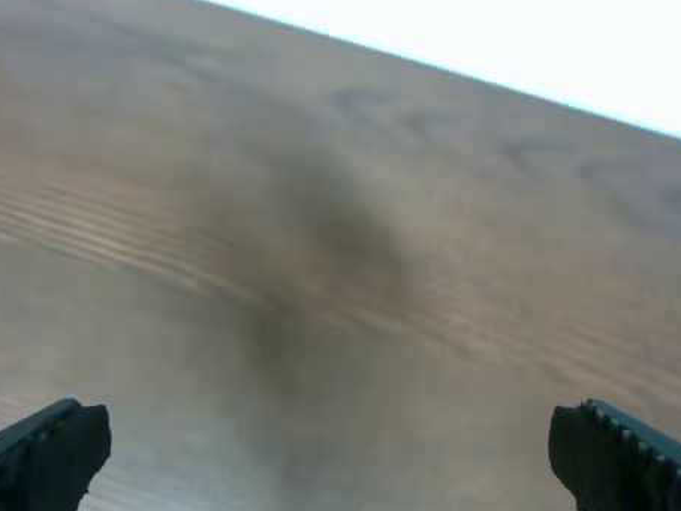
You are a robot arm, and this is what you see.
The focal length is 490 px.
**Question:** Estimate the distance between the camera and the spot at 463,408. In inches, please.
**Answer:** Roughly 16.1 inches

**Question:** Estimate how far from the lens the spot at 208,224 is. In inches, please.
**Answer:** Roughly 17.3 inches

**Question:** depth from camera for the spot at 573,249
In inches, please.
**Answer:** Roughly 19.8 inches

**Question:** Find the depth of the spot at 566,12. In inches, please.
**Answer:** Roughly 19.9 inches

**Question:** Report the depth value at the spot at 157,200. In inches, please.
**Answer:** Roughly 17.3 inches

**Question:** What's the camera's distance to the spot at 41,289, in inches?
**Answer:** Roughly 15.2 inches

